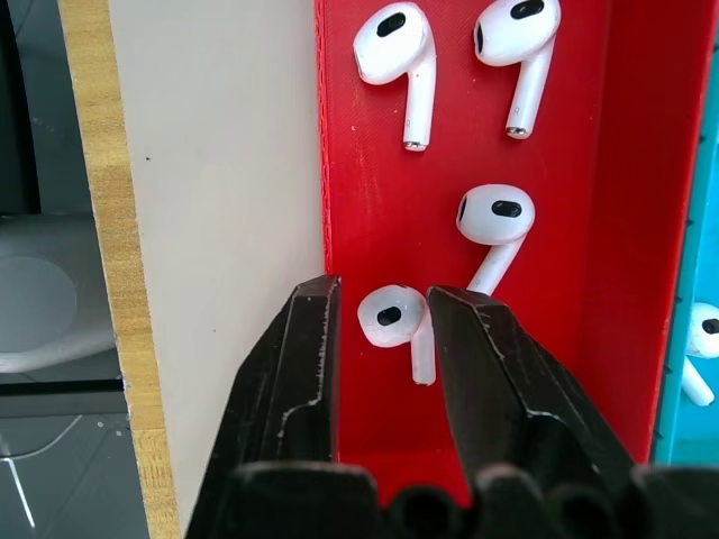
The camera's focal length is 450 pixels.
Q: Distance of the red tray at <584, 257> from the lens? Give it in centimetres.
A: 11.8 cm
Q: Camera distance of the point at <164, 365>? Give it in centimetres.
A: 12.4 cm
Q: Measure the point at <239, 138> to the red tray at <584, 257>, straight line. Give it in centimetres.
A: 9.5 cm
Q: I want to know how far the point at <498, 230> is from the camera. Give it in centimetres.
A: 10.5 cm
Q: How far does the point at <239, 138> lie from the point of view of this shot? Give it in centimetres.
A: 11.2 cm
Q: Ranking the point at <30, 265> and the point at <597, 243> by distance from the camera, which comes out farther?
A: the point at <30, 265>
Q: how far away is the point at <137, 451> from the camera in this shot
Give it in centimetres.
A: 13.0 cm
